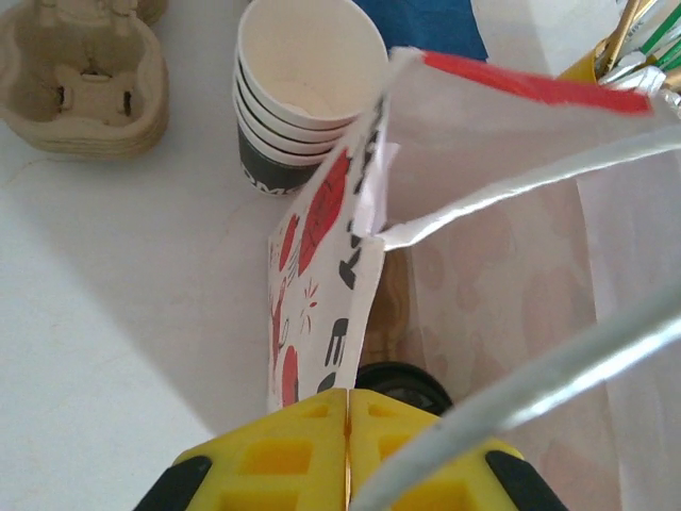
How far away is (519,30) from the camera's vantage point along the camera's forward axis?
52.6 cm

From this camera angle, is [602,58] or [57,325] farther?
[602,58]

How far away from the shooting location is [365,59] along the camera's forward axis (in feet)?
0.815

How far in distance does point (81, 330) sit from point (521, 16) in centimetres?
60.4

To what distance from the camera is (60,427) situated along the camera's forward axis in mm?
294

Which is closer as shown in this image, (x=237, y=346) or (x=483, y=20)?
(x=237, y=346)

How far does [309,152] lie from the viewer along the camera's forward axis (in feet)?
0.887

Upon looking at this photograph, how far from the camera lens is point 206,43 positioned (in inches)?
15.36

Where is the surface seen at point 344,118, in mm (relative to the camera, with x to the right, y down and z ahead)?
(2, -76, 235)

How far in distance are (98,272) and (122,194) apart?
66mm

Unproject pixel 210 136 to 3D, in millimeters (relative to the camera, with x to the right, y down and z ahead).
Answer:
(-117, -105, 372)

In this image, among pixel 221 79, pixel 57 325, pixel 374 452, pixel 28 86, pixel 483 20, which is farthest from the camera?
pixel 483 20

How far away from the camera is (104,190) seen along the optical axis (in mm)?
337

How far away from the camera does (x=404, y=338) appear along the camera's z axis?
1.138ft

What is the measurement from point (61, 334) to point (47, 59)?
20.2cm

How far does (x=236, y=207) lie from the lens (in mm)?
366
